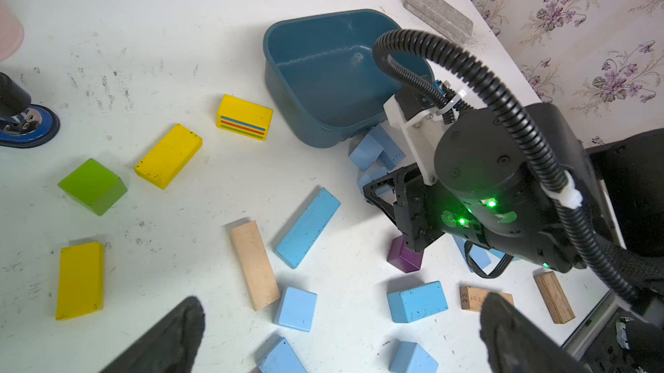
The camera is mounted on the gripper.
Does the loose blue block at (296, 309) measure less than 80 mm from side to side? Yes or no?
Yes.
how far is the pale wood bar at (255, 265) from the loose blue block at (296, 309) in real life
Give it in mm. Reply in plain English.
roughly 55 mm
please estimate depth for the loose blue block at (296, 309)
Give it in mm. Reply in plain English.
About 255 mm from the camera.
